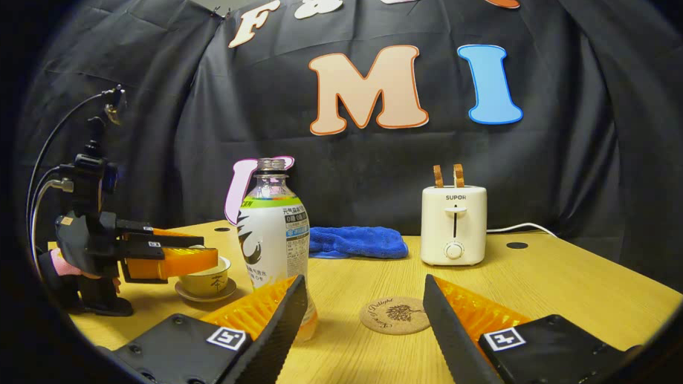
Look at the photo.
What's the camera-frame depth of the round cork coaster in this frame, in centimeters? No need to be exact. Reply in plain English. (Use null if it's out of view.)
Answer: The round cork coaster is at a depth of 28 cm.
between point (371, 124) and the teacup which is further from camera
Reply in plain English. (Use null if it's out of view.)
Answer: Comparing point (371, 124) with the teacup, the object at greater depth is point (371, 124).
